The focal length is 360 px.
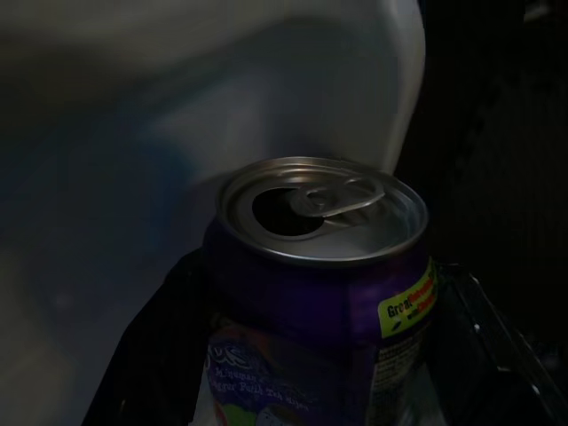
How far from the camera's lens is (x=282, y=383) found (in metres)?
0.078

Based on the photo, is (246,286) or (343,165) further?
(343,165)

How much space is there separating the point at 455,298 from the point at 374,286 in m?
0.018

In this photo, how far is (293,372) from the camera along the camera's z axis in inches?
2.94

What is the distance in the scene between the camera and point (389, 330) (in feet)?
0.228

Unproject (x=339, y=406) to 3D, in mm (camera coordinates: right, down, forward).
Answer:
(12, 42, 78)

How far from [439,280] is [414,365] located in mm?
20

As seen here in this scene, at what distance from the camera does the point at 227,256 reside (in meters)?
0.077

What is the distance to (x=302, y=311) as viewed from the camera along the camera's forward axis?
69 mm

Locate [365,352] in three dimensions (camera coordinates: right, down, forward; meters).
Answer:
(0.016, 0.027, 0.070)

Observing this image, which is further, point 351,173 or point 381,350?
point 351,173

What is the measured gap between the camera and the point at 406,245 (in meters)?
0.074

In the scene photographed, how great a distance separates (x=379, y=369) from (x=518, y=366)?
0.081 ft

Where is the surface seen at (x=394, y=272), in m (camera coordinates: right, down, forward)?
(0.022, 0.012, 0.073)

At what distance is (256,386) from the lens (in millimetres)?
82

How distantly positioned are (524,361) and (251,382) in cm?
5.6

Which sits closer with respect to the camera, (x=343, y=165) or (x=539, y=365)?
(x=539, y=365)

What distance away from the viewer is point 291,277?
2.76 inches

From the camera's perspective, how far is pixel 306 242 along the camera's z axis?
7.6 centimetres
